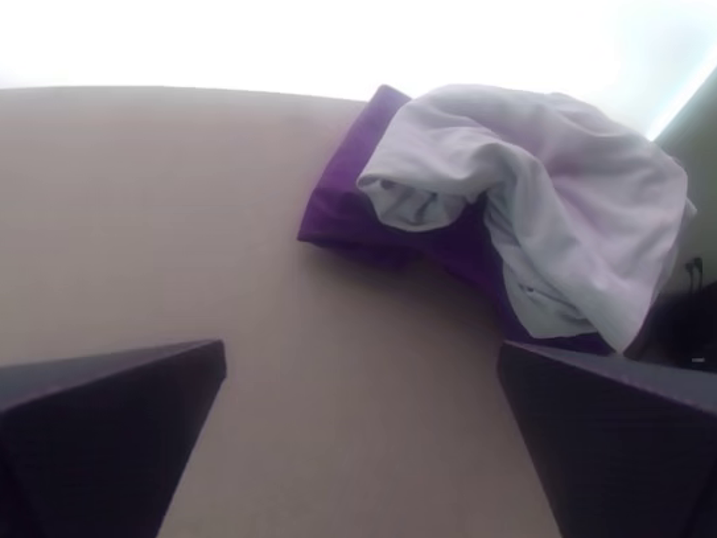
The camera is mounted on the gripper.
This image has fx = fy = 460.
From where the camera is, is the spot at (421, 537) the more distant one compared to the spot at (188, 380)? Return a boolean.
True
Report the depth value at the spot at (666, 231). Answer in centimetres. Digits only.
27.1
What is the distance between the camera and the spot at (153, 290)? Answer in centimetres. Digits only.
33.3
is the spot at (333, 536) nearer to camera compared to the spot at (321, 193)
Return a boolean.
True
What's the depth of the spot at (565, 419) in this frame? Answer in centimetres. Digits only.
7.9
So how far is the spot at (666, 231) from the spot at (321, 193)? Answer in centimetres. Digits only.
26.3
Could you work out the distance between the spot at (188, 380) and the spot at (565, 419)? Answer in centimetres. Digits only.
7.7
